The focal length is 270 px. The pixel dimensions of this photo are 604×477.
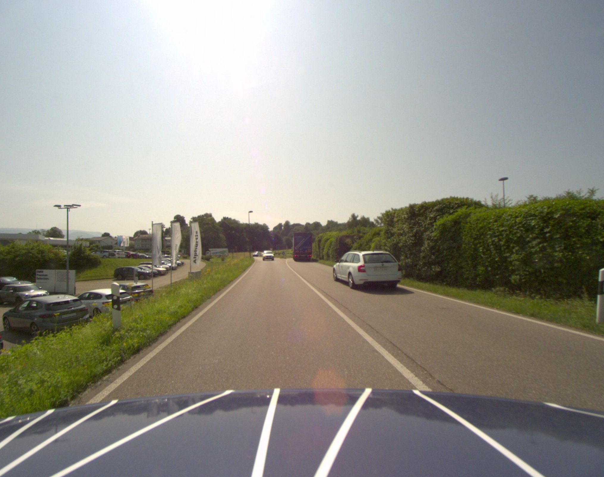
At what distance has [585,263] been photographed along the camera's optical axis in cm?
653

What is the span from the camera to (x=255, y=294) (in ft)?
33.6

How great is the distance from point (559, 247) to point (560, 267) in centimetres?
49

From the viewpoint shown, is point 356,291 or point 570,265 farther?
point 356,291

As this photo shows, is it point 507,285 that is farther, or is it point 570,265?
point 507,285

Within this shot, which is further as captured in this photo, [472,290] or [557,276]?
[472,290]

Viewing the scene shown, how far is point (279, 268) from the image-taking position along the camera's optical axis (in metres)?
24.6

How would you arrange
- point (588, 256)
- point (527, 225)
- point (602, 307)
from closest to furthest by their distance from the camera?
1. point (602, 307)
2. point (588, 256)
3. point (527, 225)

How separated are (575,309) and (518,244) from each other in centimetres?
208

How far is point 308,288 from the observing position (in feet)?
38.0

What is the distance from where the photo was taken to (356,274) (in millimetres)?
9844

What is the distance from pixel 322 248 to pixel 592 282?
31.8m

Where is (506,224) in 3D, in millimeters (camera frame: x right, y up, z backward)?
(5795, 383, -8391)

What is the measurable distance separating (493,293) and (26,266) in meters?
47.4

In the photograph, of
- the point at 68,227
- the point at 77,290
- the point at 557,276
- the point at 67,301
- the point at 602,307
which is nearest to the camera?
the point at 602,307

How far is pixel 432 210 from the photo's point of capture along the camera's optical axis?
11.6 m

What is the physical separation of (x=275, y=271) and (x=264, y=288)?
858 centimetres

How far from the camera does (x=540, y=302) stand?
7.29 m

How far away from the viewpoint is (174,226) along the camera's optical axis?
21480 millimetres

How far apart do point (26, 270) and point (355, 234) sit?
136 feet

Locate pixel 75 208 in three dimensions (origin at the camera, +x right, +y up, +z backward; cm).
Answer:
(-1823, 238, -2016)

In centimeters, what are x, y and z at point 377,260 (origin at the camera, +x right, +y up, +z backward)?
(246, -76, -931)

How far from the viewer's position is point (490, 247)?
343 inches
